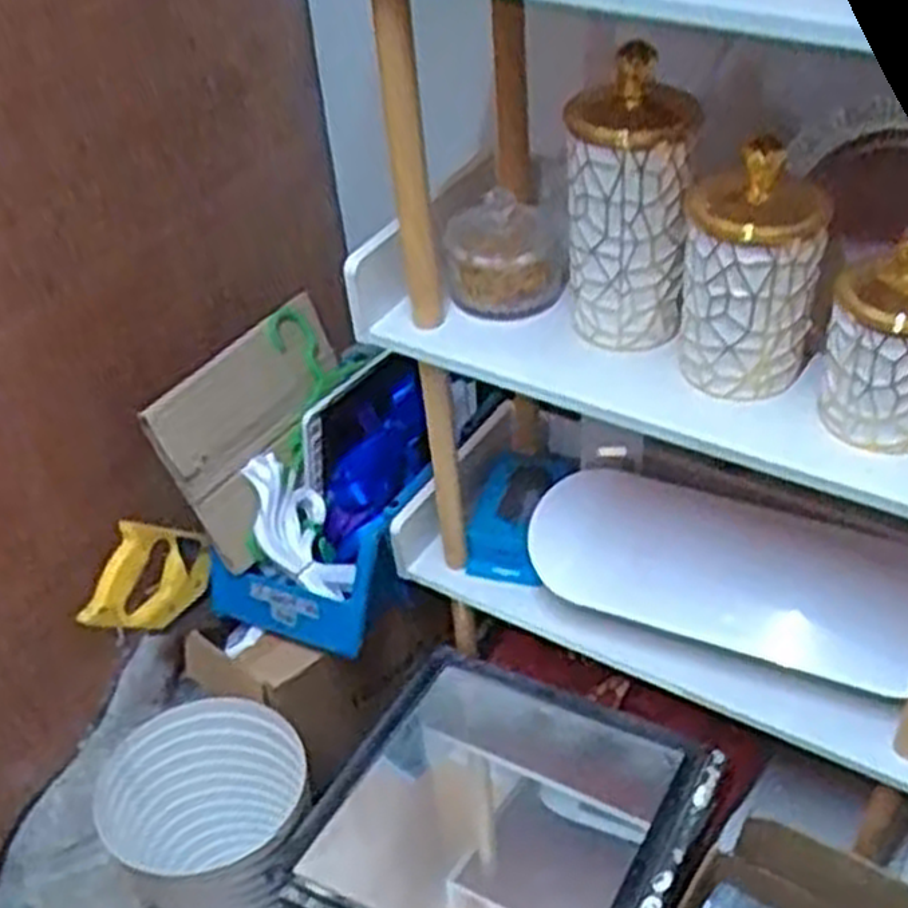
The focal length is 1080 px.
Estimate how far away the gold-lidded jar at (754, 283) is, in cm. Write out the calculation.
Opposite edges: (761, 135), (751, 400)
Actual span ~ 20.4 cm
Span in the image = sqrt((761 - 751)**2 + (400 - 135)**2) = 265 px
Distance = focal length * actual span / span in the image = 1080 * 20.4 / 265 = 83.1 cm
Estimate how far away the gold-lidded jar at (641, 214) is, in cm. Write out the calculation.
Opposite edges: (630, 40), (642, 350)
Actual span ~ 26.1 cm
Span in the image = sqrt((642 - 630)**2 + (350 - 40)**2) = 310 px
Distance = focal length * actual span / span in the image = 1080 * 26.1 / 310 = 90.9 cm
